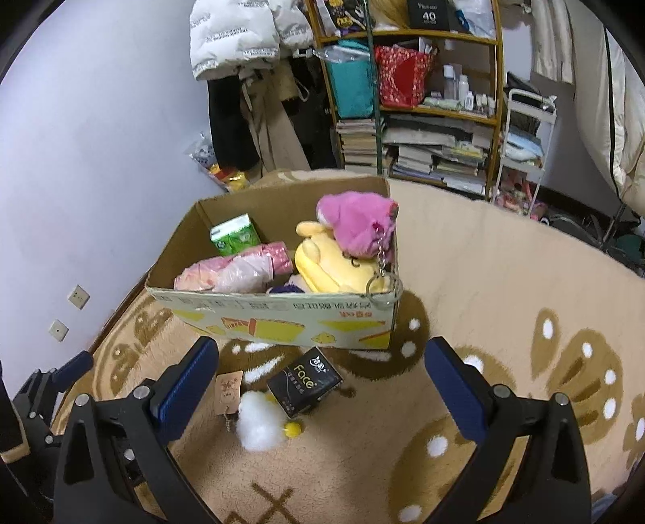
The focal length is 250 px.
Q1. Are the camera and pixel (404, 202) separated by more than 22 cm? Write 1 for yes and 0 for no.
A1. 1

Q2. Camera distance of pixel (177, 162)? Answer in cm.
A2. 96.4 cm

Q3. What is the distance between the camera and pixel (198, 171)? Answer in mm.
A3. 1076 mm

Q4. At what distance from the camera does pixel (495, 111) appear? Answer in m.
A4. 0.614 m

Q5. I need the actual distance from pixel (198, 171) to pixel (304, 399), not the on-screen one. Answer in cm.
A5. 121.8 cm

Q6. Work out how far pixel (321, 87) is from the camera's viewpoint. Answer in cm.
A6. 92.6 cm

